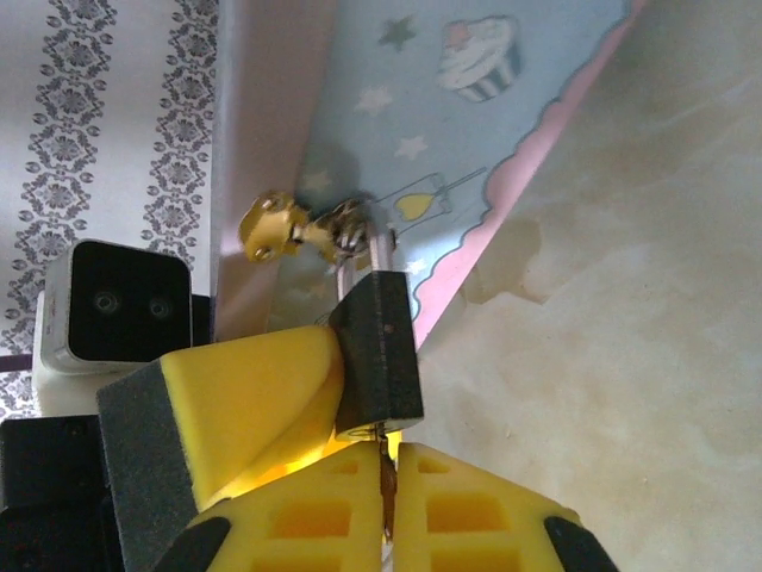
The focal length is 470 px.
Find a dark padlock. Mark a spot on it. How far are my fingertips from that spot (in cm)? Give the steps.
Where the fingertips would meet: pixel (388, 462), depth ≈ 9.4 cm
Dark padlock: pixel (372, 318), depth ≈ 8.7 cm
Forward = object depth - fingertip depth = 8.7 - 9.4 = -0.7 cm
Right of the fingertips ≈ -0.3 cm
Down from the fingertips ≈ -3.0 cm
Distance = sqrt(forward^2 + right^2 + down^2) = sqrt((-0.7)^2 + (-0.3)^2 + (-3.0)^2) = 3.1 cm
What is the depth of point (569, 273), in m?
0.12
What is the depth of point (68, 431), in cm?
12.6
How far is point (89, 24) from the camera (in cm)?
58.4
